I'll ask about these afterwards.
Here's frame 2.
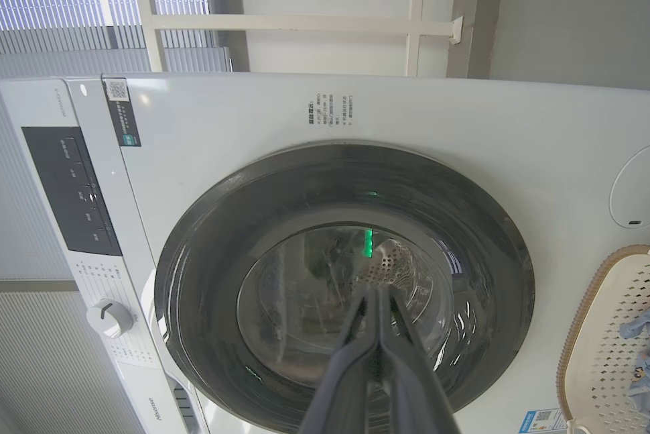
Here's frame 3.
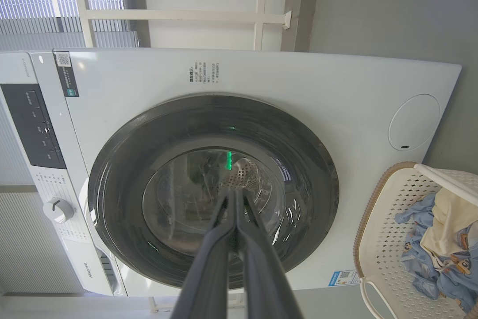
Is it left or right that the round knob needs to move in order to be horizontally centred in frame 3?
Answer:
Right.
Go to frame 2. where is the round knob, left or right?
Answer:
Left.
